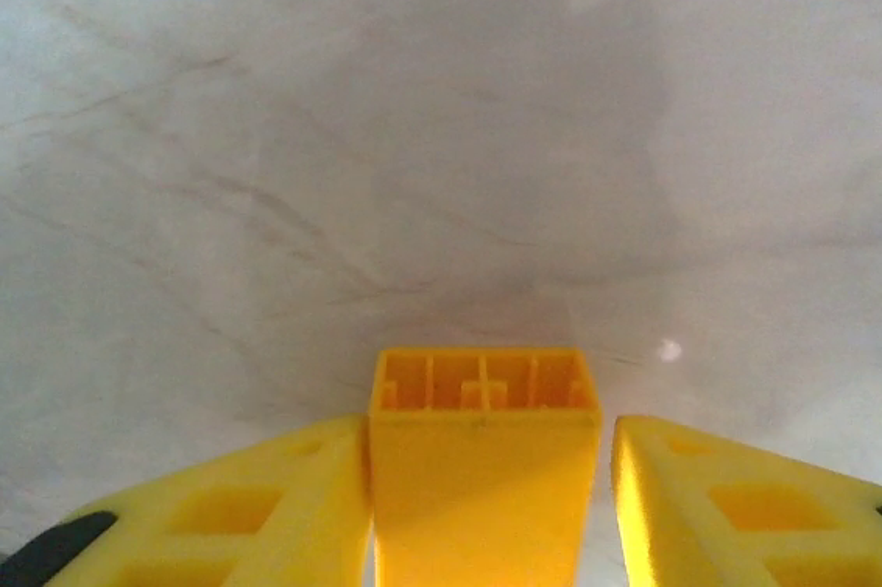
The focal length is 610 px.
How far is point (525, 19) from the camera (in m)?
0.08
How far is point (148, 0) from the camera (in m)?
0.07
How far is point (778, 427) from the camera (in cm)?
10.5
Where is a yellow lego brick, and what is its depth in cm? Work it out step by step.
Position in the image: (483, 435)
Edge pixels: (371, 467), (594, 467)
Size in pixels = 594 - 371 = 223 px
Physical size ≈ 3.0 cm
Distance from the camera = focal length * physical size / size in pixels = 610 * 3.0 / 223 = 8.2 cm
